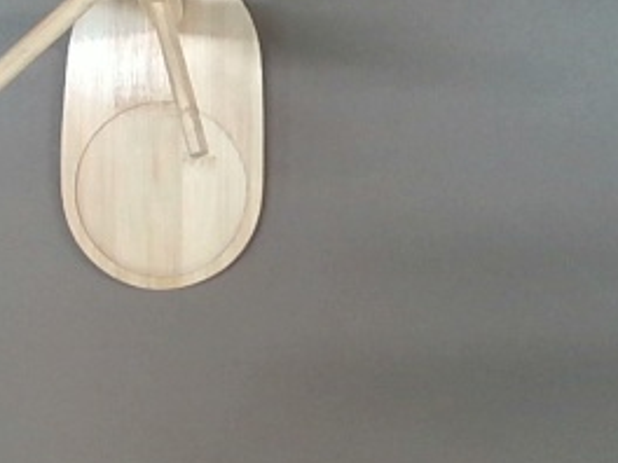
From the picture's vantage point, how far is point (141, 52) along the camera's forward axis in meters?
0.60

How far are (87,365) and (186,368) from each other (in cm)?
7.0

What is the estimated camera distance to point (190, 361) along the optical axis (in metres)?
0.64

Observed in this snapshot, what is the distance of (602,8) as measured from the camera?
25.37 inches

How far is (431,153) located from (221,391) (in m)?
0.22

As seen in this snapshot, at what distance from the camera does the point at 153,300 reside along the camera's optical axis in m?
0.63

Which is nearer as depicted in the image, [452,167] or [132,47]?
[132,47]

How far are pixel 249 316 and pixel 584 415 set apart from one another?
25.0 cm

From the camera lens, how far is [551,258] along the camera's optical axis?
0.66m

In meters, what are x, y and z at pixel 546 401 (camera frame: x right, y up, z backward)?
(0.166, -0.121, -0.673)

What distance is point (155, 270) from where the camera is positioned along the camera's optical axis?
0.62 meters

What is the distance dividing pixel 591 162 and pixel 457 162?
9.2 centimetres

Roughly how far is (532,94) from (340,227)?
158 millimetres

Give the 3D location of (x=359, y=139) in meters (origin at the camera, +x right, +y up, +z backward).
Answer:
(0.032, 0.063, -0.635)

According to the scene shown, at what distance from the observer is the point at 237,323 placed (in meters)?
0.64

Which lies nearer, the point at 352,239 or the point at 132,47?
the point at 132,47

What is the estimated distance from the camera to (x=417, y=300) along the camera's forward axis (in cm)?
65.3

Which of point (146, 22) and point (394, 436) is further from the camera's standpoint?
point (394, 436)

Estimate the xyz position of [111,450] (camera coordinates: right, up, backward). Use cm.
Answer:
(-14.3, -15.8, -63.9)

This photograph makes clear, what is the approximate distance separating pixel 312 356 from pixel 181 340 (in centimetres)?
9.3

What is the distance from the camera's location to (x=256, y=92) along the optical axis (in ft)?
2.01
